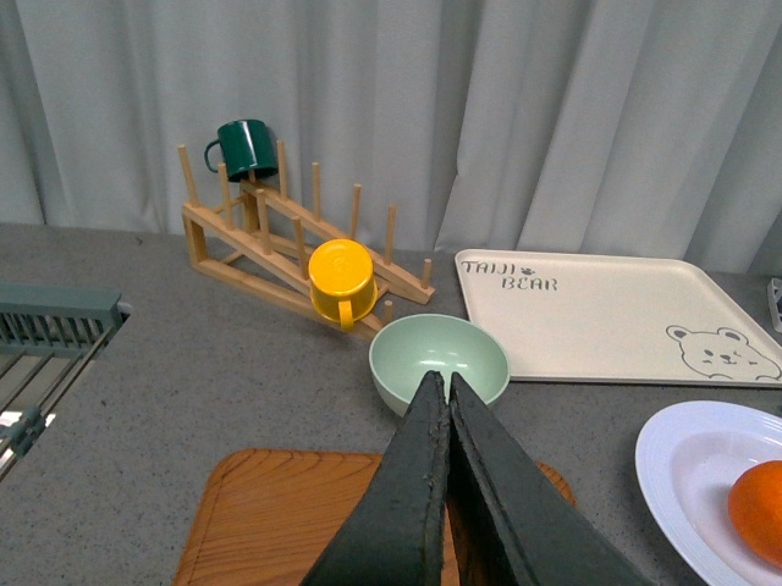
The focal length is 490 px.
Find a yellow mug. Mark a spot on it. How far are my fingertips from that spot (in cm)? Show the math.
Where the fingertips would meet: pixel (439, 389), depth: about 10.2 cm
Yellow mug: pixel (341, 280), depth: about 49.4 cm
Forward = object depth - fingertip depth = 49.4 - 10.2 = 39.2 cm
Right of the fingertips: about -5.9 cm
Down from the fingertips: about -3.9 cm
Total distance = sqrt(forward^2 + right^2 + down^2) = sqrt(39.2^2 + (-5.9)^2 + (-3.9)^2) = 39.8 cm
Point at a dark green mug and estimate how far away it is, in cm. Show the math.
Position in the image: (244, 147)
Edge pixels: (236, 121), (243, 178)
Apparent size = sqrt((243 - 236)^2 + (178 - 121)^2) = 57 px
Real size: about 7.5 cm
Distance = focal length * real size / apparent size = 490 * 7.5 / 57 = 64.5 cm
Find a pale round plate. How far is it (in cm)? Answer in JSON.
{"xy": [684, 470], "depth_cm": 43.0}
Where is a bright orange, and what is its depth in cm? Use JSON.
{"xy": [759, 512], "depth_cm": 36.0}
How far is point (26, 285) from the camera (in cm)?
62.6
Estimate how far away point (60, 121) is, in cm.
64.8
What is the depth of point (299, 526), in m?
0.367
